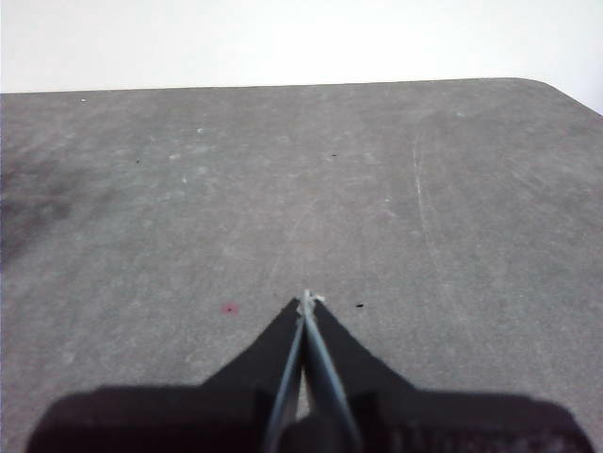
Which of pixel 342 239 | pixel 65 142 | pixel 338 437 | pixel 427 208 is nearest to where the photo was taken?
pixel 338 437

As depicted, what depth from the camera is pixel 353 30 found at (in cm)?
68.4

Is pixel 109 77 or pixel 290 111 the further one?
pixel 109 77

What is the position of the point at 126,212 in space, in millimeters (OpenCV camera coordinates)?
(-171, -12, 400)

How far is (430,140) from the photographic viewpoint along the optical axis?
0.533 meters

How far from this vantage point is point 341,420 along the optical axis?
0.078 meters

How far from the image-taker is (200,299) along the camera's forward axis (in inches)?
11.96

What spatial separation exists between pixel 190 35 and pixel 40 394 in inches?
23.33

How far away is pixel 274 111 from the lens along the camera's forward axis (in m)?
0.629

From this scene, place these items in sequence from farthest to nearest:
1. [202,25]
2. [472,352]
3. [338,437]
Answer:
[202,25]
[472,352]
[338,437]

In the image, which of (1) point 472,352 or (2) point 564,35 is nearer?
(1) point 472,352

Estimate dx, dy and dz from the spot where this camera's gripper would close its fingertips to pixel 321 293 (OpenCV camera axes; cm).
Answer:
(0.9, 2.3, 17.4)

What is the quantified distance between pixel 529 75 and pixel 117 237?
0.708 meters

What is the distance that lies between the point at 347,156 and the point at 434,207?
5.37 inches

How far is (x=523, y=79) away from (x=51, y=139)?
0.747 metres

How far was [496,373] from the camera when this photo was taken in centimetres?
25.0

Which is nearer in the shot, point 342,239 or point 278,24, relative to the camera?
point 342,239

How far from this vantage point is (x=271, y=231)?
1.219 feet

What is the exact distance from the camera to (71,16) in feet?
2.154

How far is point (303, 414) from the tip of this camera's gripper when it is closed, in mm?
120

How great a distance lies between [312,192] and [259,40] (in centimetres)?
37.9

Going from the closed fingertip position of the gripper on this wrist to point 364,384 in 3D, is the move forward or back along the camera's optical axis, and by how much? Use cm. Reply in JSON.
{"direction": "back", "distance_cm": 5.3}

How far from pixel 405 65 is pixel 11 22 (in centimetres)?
63.0

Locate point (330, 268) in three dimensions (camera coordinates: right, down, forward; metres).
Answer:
(0.017, 0.034, 0.330)

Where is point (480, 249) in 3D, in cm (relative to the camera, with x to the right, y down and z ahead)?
(13.9, 2.0, 34.7)

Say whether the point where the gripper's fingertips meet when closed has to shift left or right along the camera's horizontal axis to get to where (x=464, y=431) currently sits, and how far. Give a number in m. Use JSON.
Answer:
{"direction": "right", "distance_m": 0.019}

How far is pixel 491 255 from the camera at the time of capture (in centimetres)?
34.1
